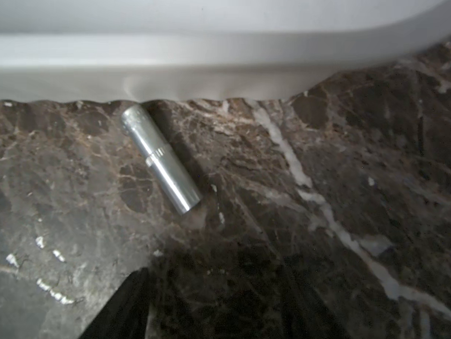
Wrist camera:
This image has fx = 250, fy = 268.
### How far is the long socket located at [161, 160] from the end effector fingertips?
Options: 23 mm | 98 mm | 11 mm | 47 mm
47 mm

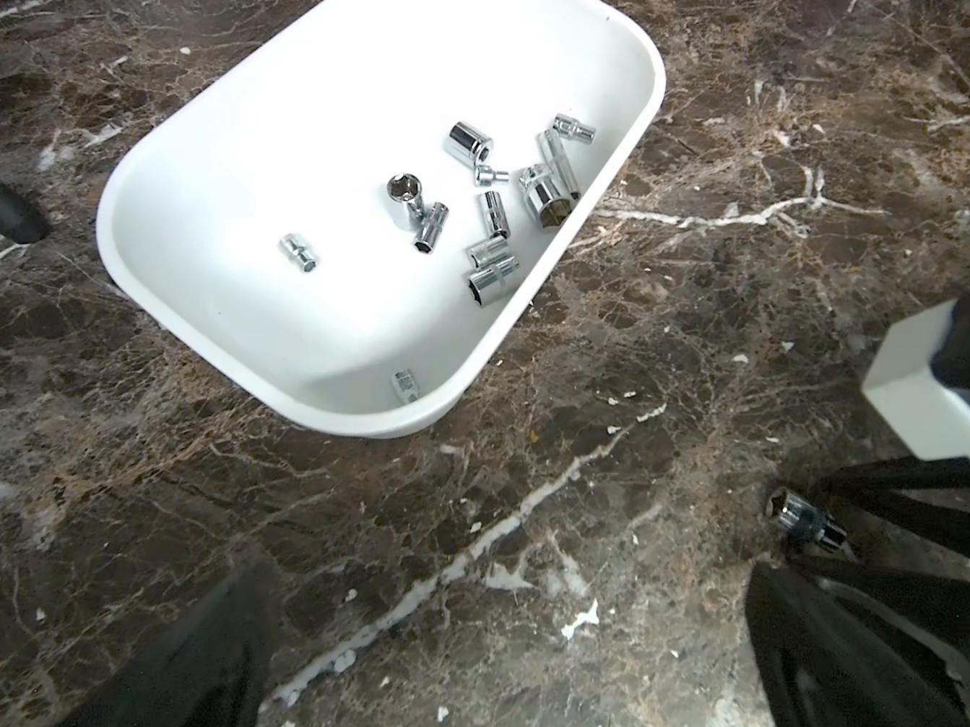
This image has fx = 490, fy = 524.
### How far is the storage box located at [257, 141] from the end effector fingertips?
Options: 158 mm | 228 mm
228 mm

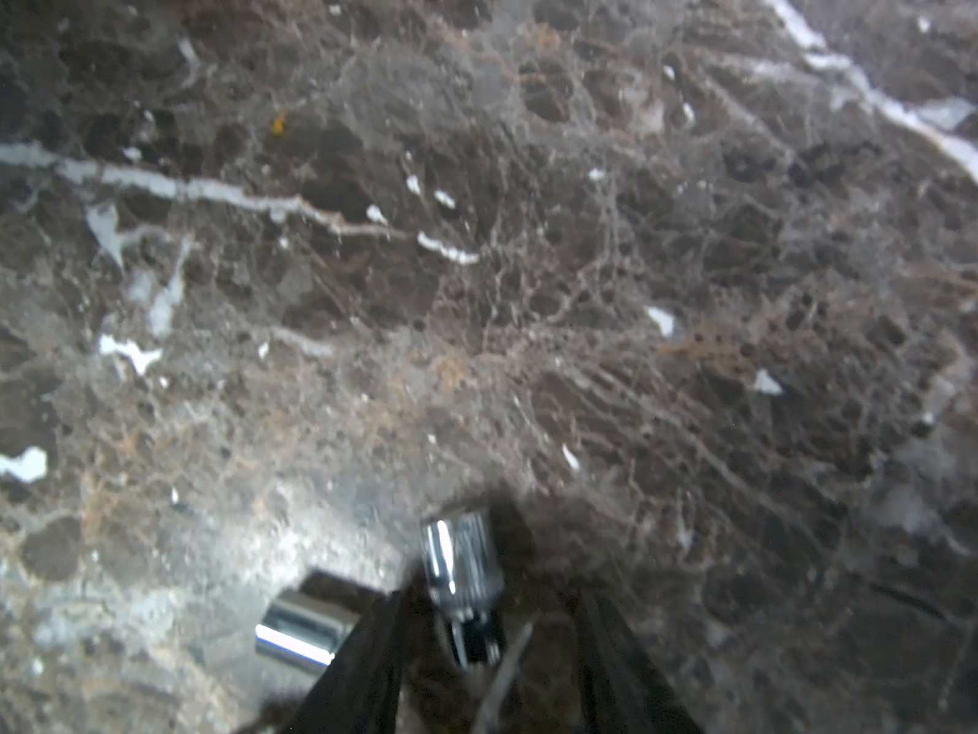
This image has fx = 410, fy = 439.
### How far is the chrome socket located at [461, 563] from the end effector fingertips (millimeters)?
15 mm

